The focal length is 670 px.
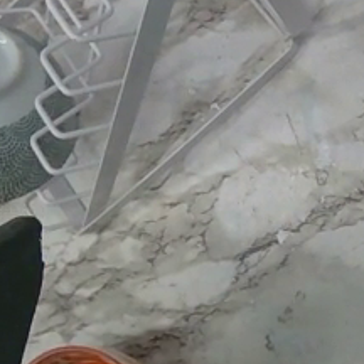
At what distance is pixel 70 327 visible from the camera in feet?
1.55

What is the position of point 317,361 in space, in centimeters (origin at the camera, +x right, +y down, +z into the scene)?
(8.1, 10.6, 39.1)

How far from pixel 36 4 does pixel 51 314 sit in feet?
0.72

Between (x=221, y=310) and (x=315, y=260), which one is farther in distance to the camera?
(x=221, y=310)

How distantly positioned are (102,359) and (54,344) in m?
0.08

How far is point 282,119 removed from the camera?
0.40 m

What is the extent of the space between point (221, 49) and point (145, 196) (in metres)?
0.11

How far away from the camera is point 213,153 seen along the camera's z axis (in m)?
0.42

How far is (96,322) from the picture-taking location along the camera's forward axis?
0.46m

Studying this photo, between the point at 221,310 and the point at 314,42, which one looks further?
the point at 221,310

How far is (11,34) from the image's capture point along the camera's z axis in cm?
37.3

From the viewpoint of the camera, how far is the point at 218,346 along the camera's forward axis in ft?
1.38

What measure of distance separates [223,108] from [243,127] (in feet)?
0.07

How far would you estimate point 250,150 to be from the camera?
0.41 meters

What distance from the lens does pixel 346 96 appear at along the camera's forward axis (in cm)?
37.8

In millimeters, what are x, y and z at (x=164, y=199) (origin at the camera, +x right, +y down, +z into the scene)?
(-10, 11, 437)

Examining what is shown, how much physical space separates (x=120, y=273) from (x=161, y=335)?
4.9 centimetres

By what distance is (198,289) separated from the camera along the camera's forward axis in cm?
42.7

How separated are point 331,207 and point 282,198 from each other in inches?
1.22

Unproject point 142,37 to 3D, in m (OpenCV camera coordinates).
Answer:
(-0.016, -0.060, 0.277)

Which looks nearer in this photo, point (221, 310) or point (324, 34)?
point (324, 34)
